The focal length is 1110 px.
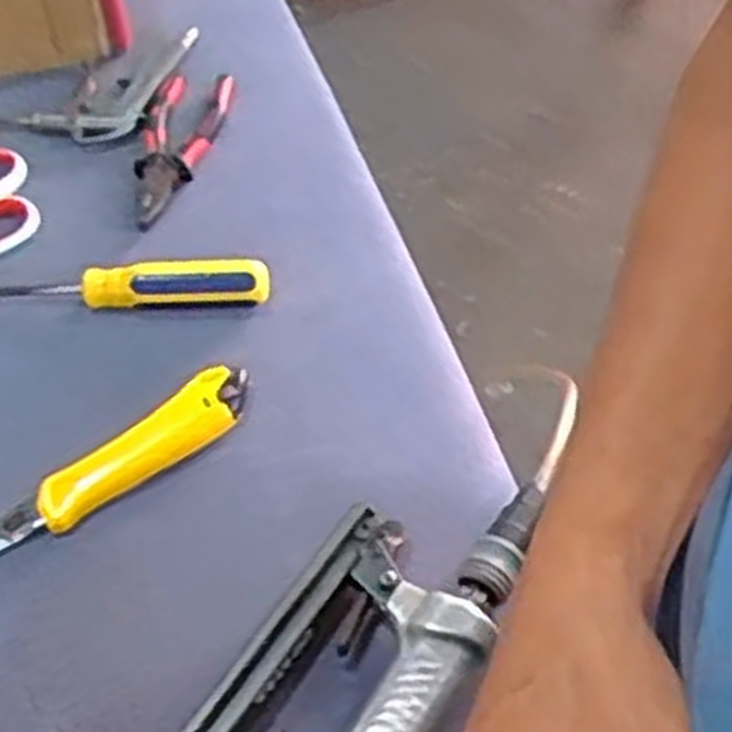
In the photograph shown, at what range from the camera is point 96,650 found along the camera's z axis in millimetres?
576

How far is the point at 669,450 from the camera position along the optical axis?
342 mm

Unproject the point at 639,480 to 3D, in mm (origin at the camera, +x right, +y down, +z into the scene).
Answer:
(83, 35, 335)

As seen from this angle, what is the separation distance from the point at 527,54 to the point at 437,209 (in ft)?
1.39

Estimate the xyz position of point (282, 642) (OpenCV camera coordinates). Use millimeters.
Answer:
(-41, 137, 544)

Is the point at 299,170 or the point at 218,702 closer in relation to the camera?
the point at 218,702

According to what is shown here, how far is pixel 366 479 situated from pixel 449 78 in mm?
1518

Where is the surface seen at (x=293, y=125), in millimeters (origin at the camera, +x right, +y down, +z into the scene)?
(-53, -177, 824)

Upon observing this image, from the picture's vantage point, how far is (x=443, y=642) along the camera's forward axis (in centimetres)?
52.8

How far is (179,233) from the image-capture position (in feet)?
2.37

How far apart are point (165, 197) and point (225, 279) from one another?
99mm

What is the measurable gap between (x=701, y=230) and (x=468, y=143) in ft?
5.25

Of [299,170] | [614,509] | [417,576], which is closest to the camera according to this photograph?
[614,509]

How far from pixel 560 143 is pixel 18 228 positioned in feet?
4.40

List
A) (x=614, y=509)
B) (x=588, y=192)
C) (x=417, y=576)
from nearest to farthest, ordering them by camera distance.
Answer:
(x=614, y=509) → (x=417, y=576) → (x=588, y=192)

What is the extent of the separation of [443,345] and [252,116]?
0.841 feet

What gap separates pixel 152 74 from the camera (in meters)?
0.83

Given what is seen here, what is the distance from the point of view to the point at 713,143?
0.38 m

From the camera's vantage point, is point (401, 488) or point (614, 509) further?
point (401, 488)

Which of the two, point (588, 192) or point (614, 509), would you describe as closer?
point (614, 509)

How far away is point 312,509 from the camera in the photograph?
2.048 feet

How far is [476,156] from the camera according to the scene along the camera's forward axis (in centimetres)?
190.6

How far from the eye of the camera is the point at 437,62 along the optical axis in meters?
2.04
